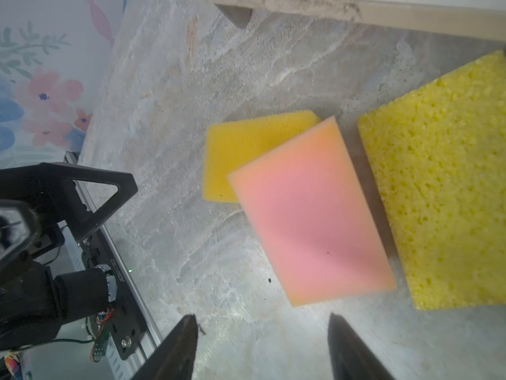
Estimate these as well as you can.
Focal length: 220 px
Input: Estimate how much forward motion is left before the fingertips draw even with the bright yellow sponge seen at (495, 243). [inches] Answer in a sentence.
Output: The axial distance from the jaws to the bright yellow sponge seen at (495, 243) is 1.3 in.
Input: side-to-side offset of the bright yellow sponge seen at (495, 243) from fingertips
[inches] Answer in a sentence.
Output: The lateral offset of the bright yellow sponge seen at (495, 243) from the gripper fingertips is 4.9 in right.
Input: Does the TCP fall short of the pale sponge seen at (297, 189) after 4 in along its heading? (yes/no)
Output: No
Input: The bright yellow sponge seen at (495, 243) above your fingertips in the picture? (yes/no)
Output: Yes.
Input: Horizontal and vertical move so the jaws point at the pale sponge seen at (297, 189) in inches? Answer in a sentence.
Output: The in-plane displacement between the gripper axis and the pale sponge seen at (297, 189) amounts to 0.9 in right and 1.3 in up.
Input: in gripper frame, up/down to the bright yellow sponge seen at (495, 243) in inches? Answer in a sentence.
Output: In the end effector frame, the vertical misalignment between the approach axis and the bright yellow sponge seen at (495, 243) is 0.6 in up.
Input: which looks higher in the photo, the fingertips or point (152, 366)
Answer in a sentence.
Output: The fingertips are higher in the photo.
